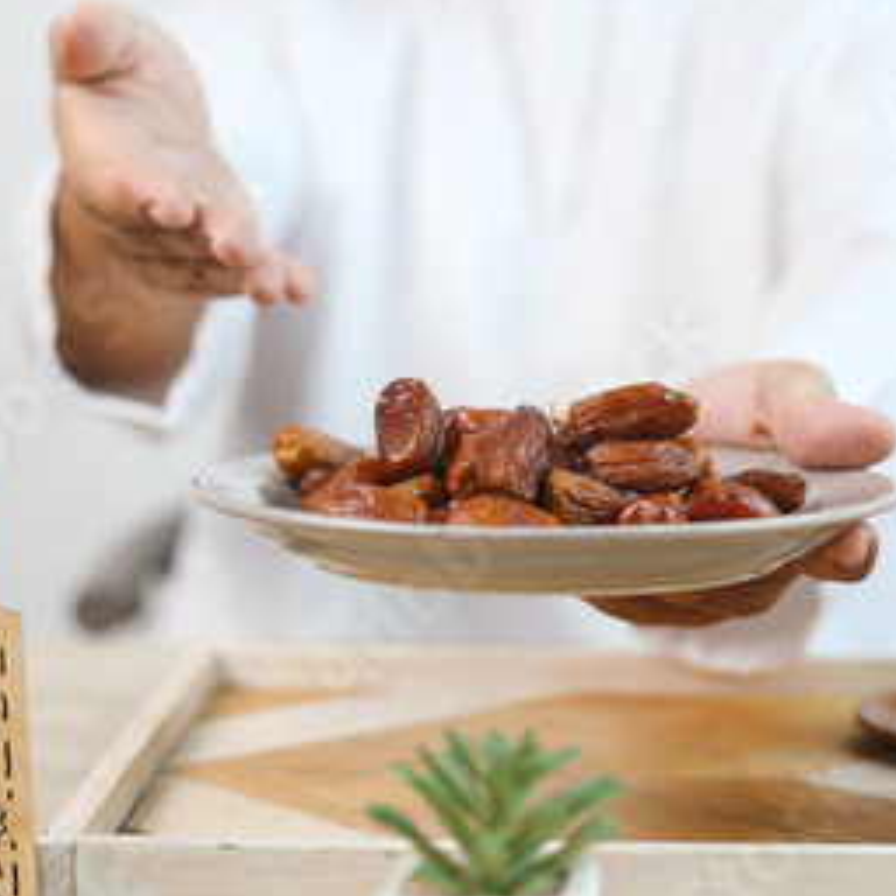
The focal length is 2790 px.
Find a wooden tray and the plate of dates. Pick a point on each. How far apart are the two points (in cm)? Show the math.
Wooden tray: pixel (691, 806), depth ≈ 90.3 cm
Plate of dates: pixel (537, 498), depth ≈ 86.0 cm
Gap in the image plane ≈ 11.1 cm
Depth gap = 90.3 − 86.0 = 4.3 cm
Distance = √(gap in the image plane² + depth gap²) = √(11.1² + 4.3²) = 11.9 cm
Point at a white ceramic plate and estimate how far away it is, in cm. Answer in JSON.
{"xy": [551, 547], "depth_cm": 76.2}
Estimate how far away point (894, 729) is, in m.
0.963
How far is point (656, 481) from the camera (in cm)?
85.5
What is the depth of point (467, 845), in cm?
70.1
